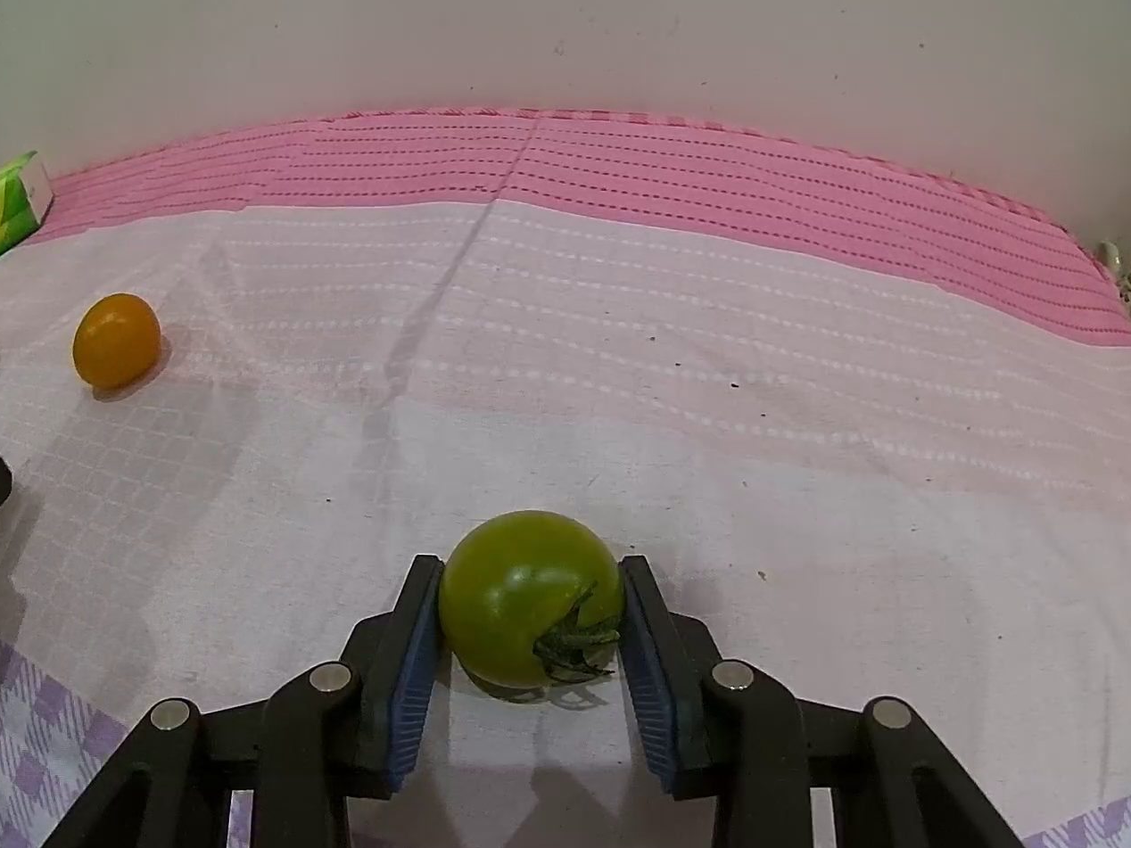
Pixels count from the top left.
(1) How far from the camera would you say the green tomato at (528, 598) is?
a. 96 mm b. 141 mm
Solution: a
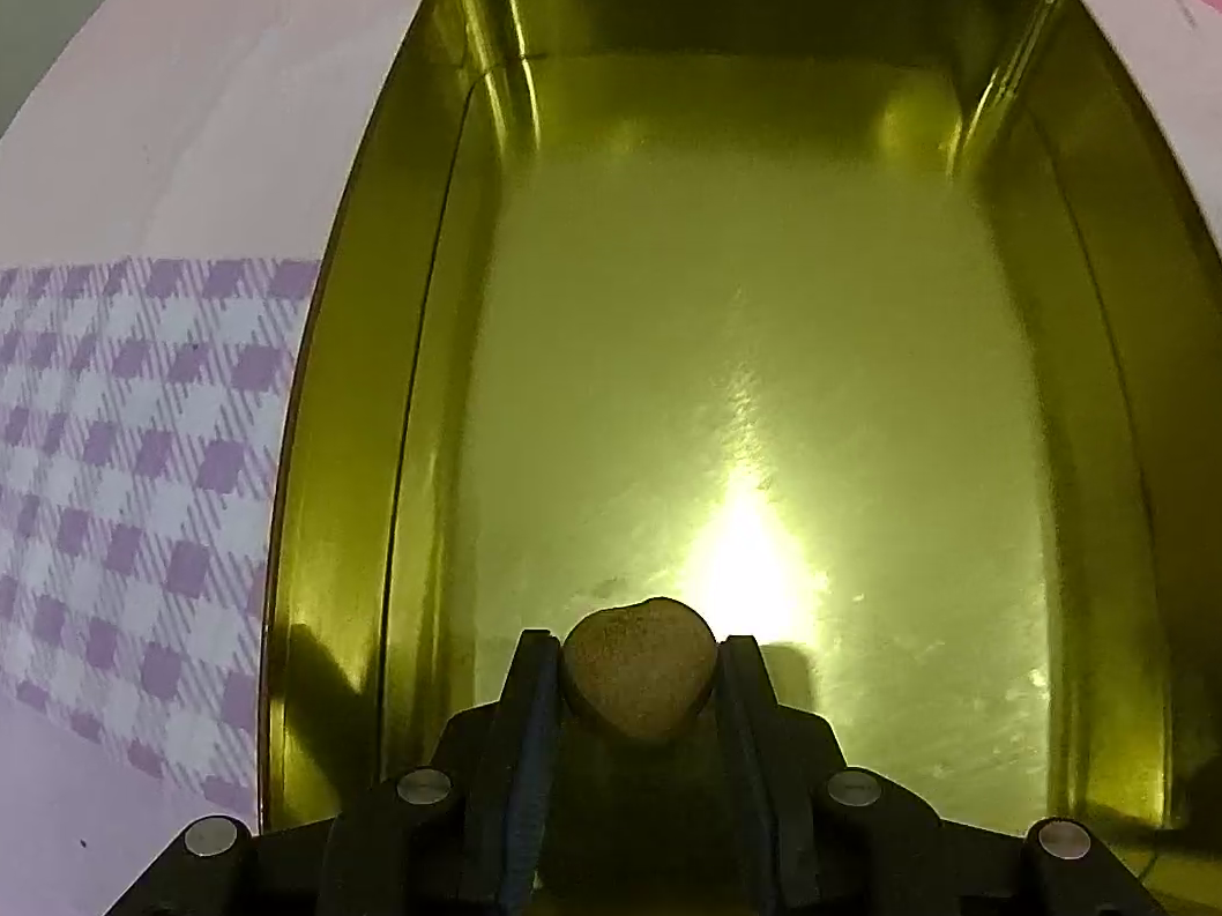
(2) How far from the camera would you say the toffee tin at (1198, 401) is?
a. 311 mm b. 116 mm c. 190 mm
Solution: b
